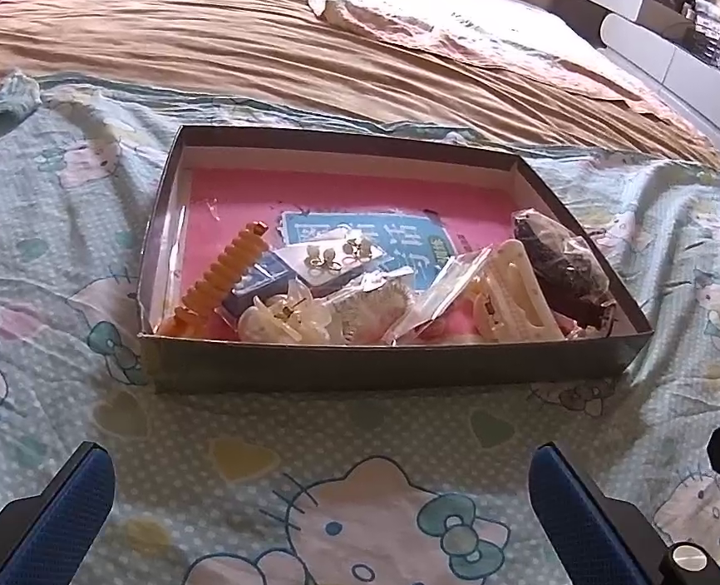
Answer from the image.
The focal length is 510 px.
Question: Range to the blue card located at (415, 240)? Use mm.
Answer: about 369 mm

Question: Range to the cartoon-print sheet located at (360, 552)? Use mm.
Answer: about 196 mm

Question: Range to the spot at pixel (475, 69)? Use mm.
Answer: about 770 mm

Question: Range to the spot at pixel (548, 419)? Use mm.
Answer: about 275 mm

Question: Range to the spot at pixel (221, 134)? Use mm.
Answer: about 383 mm

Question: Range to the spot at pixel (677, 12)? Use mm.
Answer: about 1776 mm

